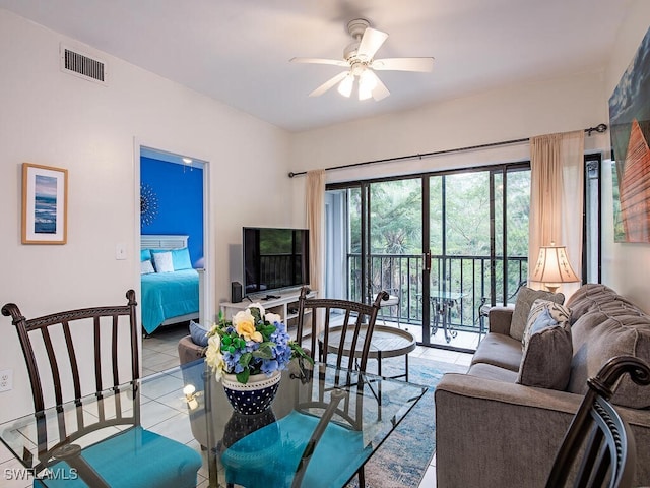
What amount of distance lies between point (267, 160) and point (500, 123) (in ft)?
8.76

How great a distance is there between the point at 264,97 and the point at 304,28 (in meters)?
1.27

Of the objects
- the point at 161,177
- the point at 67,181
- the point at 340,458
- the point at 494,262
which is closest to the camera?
the point at 340,458

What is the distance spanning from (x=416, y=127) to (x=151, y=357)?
3885mm

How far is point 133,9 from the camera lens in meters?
2.23

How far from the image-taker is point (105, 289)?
8.93 ft

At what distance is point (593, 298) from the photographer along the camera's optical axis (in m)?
2.20

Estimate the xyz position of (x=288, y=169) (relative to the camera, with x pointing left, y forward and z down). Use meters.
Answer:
(0.50, 4.84, -1.04)

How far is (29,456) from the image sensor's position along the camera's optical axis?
3.60 ft

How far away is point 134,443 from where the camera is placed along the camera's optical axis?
1.30 metres

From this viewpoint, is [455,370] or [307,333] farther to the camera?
[307,333]

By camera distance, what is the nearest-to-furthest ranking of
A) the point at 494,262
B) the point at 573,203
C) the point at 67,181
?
the point at 67,181 → the point at 573,203 → the point at 494,262

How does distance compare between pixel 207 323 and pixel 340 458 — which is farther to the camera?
pixel 207 323

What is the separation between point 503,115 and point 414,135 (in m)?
0.89

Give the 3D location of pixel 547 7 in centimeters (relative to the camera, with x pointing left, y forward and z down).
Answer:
(-144, 224, -153)

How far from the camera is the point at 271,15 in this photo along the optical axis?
2297 millimetres

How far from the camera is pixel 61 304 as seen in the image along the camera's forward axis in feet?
8.09

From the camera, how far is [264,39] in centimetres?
256

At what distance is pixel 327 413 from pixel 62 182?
2.43 m

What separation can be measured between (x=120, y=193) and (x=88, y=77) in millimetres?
881

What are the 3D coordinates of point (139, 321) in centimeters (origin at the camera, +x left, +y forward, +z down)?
(166, 311, 70)

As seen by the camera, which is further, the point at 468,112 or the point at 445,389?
the point at 468,112

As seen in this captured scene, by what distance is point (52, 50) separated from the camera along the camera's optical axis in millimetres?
2434
